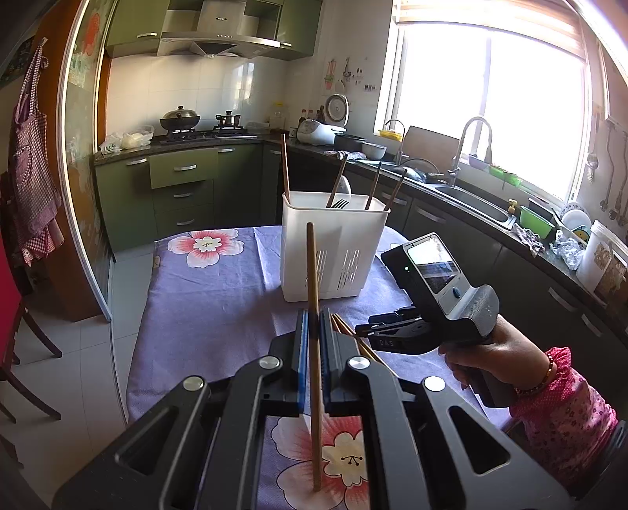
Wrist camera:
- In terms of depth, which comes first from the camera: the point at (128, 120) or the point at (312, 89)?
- The point at (128, 120) is closer.
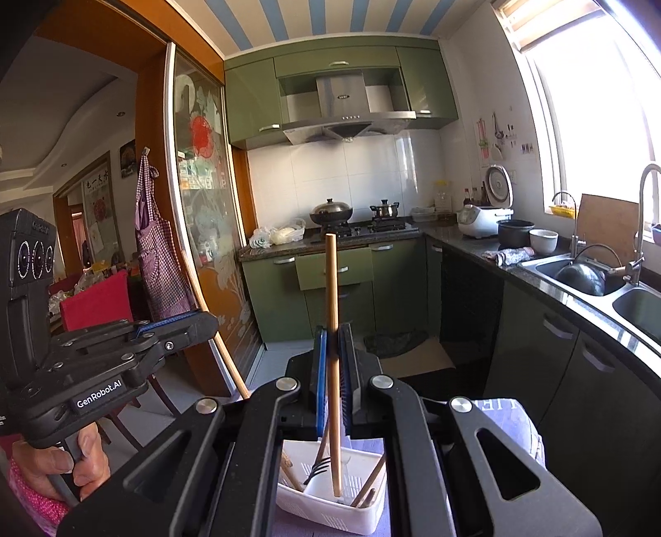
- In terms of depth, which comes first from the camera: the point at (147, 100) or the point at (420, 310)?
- The point at (147, 100) is closer.
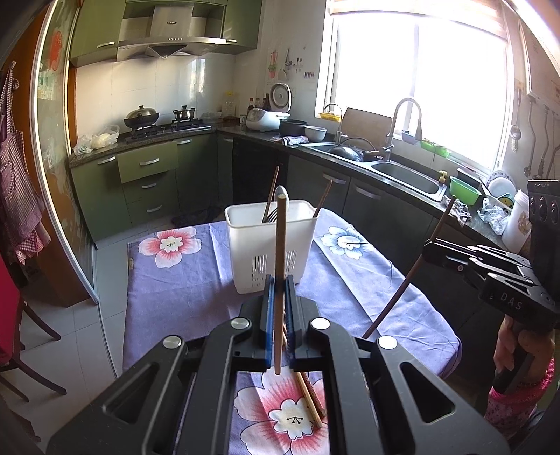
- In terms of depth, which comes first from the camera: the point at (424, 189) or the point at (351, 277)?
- The point at (351, 277) is closer.
